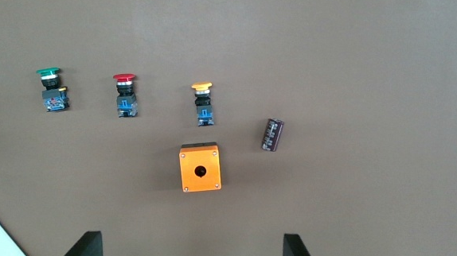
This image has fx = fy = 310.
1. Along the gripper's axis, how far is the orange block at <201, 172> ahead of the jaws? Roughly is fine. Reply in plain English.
Along the gripper's pointing direction, the orange block at <201, 172> lies ahead of the fingertips by 41 centimetres.
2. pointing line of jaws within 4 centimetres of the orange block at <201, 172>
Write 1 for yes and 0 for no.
0
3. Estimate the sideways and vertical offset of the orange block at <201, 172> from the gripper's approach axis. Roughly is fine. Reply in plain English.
The sideways and vertical offset from the gripper's axis to the orange block at <201, 172> is 1 centimetre to the left and 7 centimetres down.
